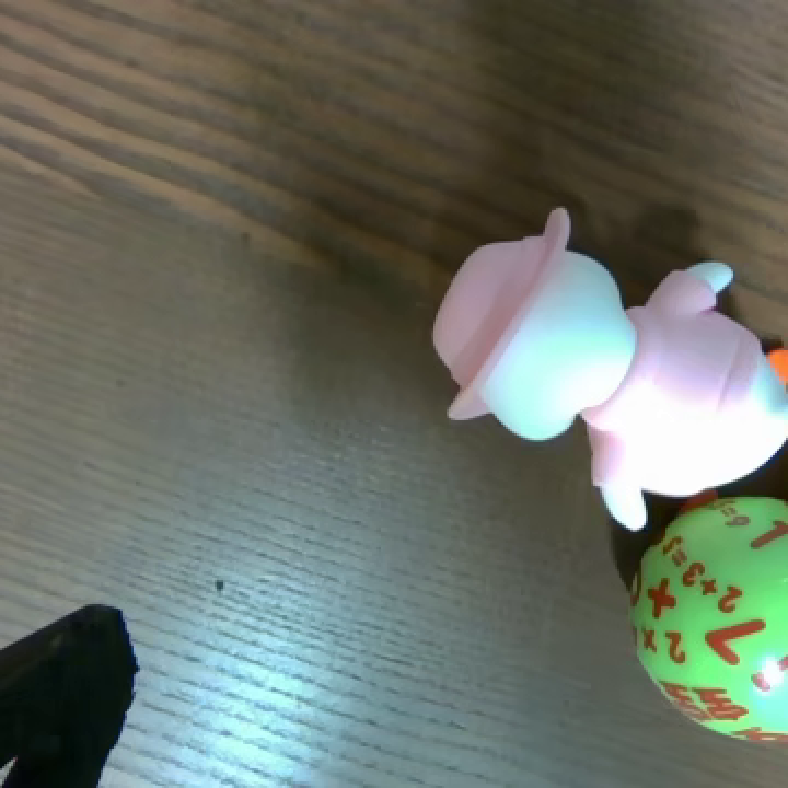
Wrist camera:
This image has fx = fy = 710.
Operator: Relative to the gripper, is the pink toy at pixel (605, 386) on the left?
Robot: No
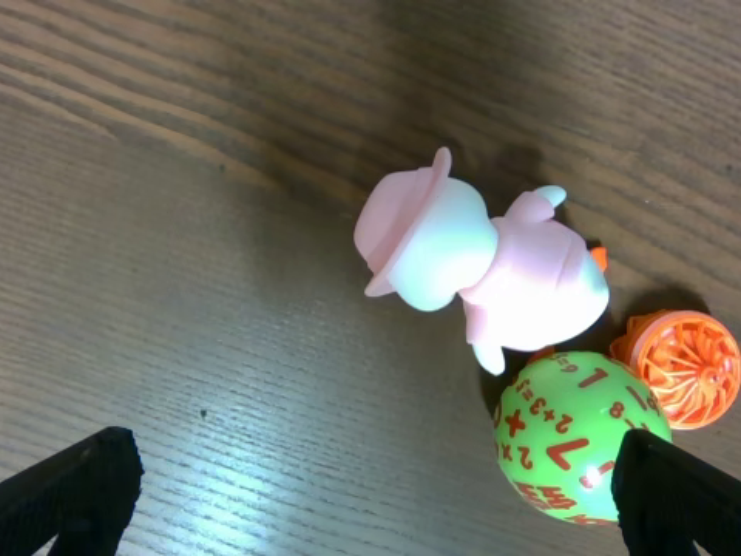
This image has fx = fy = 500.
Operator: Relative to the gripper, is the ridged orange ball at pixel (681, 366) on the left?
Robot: No
